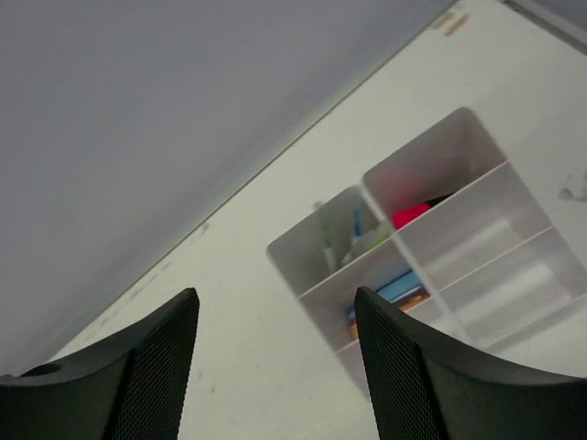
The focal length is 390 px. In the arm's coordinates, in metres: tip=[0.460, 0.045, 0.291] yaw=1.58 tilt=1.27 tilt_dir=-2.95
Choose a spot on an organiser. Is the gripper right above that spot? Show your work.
Organiser: pixel (499, 270)
Going straight down, the gripper lands at: (427, 341)
Error right in the picture ≈ 0.073 m
Error up in the picture ≈ 0.048 m
Picture right, in the arm's axes = (cos(yaw), sin(yaw)) = (cos(1.58), sin(1.58)) = (-0.009, 1.000)
Picture up, in the arm's axes = (-sin(yaw), cos(yaw)) = (-1.000, -0.009)
Move = error right × picture right + error up × picture up = 0.073 × (-0.009, 1.000) + 0.048 × (-1.000, -0.009) = (-0.049, 0.073) m
Goal = tip + move = (0.460, 0.045) + (-0.049, 0.073) = (0.411, 0.118) m
Length of the move = √((-0.049)² + 0.073²) = 0.088 m
Lined up (within 0.02 m)? 0.088 ≥ 0.02, so no
